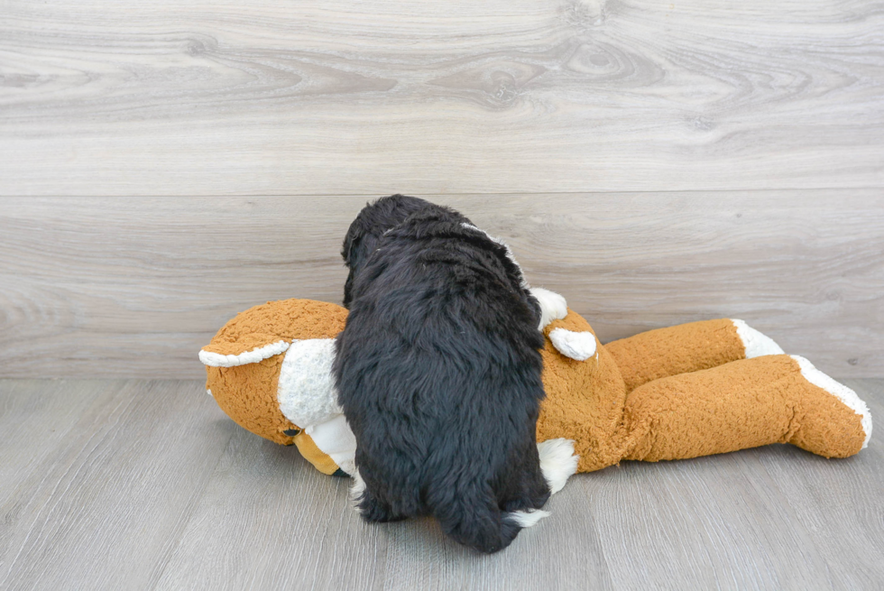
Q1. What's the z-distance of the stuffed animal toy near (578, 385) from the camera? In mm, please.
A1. 812

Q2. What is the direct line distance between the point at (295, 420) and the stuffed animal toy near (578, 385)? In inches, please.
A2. 12

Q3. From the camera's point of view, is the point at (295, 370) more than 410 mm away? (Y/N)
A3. Y

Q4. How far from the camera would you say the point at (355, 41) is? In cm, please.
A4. 91

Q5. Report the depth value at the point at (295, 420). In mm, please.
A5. 802

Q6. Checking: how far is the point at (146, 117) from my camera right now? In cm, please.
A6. 94

